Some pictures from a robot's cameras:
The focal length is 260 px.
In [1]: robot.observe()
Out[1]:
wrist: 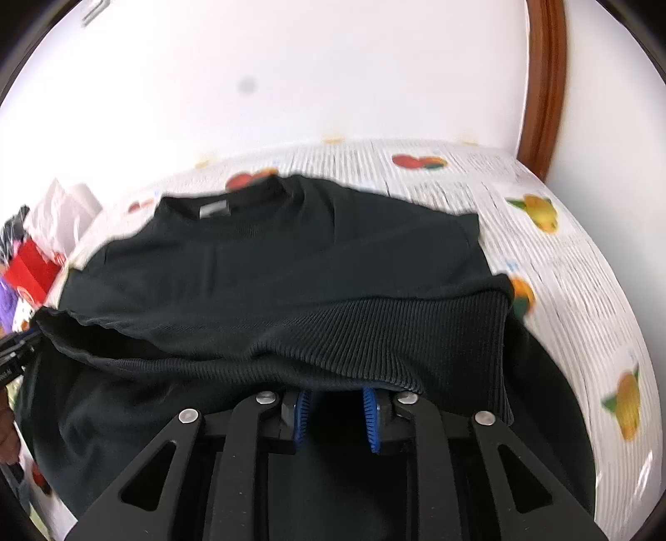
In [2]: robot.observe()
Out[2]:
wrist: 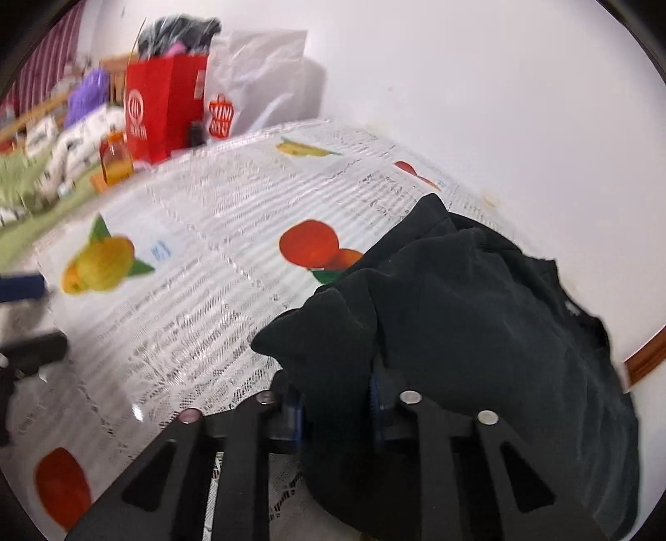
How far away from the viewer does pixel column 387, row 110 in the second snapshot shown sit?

Approx. 389 millimeters

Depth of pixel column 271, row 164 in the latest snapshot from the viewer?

Approx. 300 millimeters

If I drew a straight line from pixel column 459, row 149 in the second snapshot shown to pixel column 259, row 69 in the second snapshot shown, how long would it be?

Approx. 381 millimeters

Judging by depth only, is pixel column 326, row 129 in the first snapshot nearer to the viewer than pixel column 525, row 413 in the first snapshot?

Nope

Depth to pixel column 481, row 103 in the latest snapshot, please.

Approx. 300 millimeters

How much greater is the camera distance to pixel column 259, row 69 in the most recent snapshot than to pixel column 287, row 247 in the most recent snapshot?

Approx. 103 millimeters

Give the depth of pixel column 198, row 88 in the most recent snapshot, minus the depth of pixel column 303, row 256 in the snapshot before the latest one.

151 millimeters

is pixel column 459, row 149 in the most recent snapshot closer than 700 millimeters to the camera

Yep

